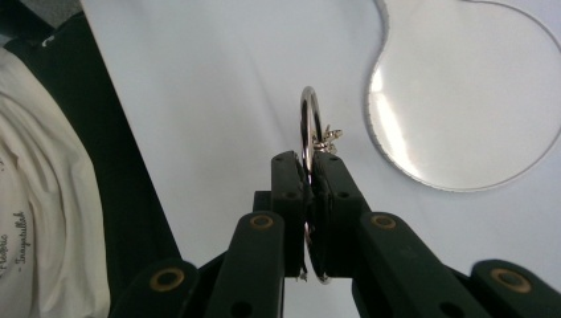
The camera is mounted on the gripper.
how far away is the spot at pixel (442, 239) from the camera in this shot
Report lengths in m. Format: JSON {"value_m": 0.280}
What's the distance from my viewpoint to the spot at pixel (36, 107) in m? Format: JSON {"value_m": 0.391}
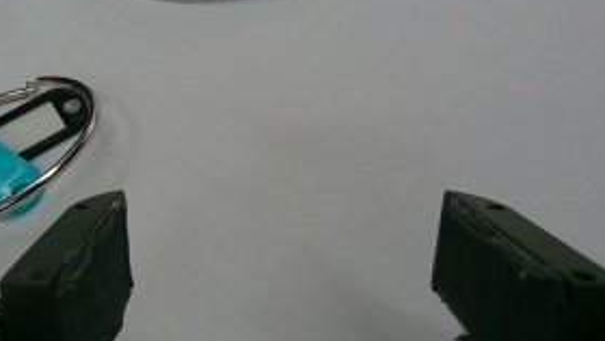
how far away is the spot at pixel (338, 337) from the camera in this shot
Report lengths in m. Format: JSON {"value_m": 0.127}
What's the distance from my viewpoint to the spot at pixel (377, 210) in m? Format: JSON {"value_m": 0.151}
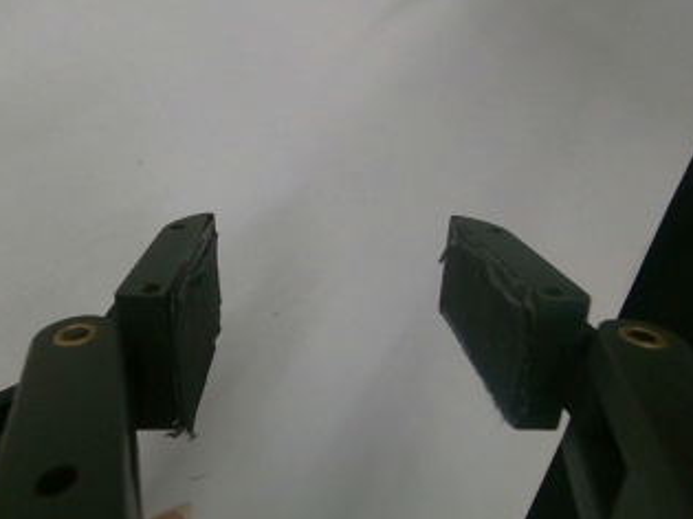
how far away is the spot at pixel (601, 212) from the camera in this shot
Report lengths in m. Format: JSON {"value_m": 0.214}
What's the distance from my viewpoint to the spot at pixel (548, 234) in m? Format: JSON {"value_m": 0.200}
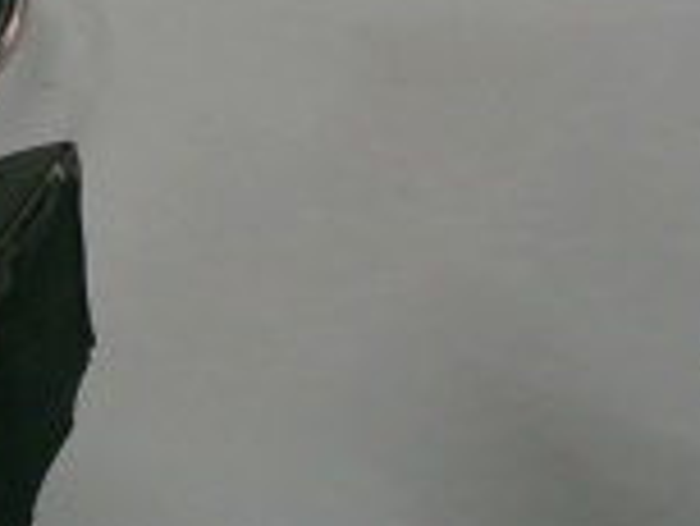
how far away is the spot at pixel (75, 368) from the camera in this shot
Report lengths in m. Format: JSON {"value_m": 0.092}
What's the distance from my viewpoint to the spot at pixel (372, 180) in m? Format: JSON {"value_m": 0.159}
